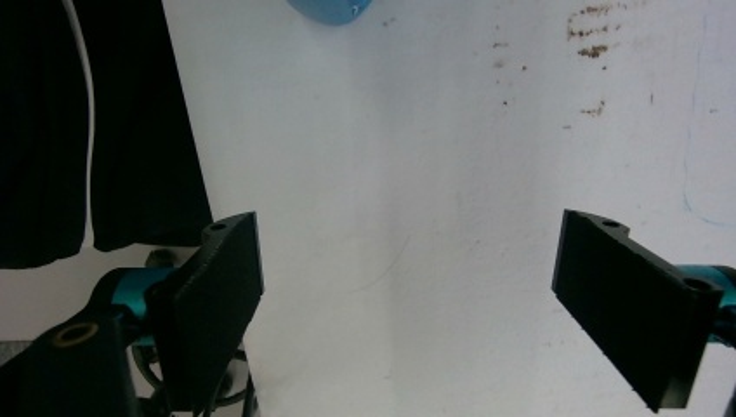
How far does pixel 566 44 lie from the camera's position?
0.701 ft

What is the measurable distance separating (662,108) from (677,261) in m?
0.10

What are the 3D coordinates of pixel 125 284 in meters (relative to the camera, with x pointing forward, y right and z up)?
(0.074, -0.048, -0.015)

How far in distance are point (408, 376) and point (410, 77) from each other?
8.11 inches

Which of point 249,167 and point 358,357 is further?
point 358,357

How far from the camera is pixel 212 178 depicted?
0.23 meters

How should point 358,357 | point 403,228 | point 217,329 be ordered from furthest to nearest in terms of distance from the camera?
point 358,357, point 403,228, point 217,329

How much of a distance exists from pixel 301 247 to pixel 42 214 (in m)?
0.30

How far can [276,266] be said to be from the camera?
0.25m

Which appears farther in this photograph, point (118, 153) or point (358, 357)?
point (118, 153)

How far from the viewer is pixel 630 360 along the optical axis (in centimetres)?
7.6

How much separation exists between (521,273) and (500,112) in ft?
0.35

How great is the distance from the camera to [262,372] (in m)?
0.27

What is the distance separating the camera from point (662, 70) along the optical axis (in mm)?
218

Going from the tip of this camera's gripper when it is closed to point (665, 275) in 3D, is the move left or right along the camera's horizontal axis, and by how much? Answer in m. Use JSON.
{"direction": "right", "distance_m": 0.045}

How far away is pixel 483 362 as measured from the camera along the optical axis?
27.2cm

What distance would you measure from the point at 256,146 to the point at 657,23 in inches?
9.47

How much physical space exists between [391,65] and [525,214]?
12.5 centimetres

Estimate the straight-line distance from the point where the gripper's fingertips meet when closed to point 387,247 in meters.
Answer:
0.14

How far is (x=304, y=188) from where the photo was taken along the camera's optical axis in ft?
0.77

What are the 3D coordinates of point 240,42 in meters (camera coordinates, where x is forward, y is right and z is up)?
(0.212, -0.072, 0.093)

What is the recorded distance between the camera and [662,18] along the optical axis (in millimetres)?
210

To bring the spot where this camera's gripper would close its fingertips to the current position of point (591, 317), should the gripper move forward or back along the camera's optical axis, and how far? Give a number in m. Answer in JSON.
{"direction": "back", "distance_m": 0.023}

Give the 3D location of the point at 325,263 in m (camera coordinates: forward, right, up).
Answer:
(0.249, -0.028, -0.036)

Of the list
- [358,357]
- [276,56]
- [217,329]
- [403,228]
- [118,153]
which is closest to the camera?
[217,329]

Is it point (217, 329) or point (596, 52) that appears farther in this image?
point (596, 52)

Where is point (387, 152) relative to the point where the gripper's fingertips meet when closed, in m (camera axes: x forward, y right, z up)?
(0.117, 0.004, 0.040)
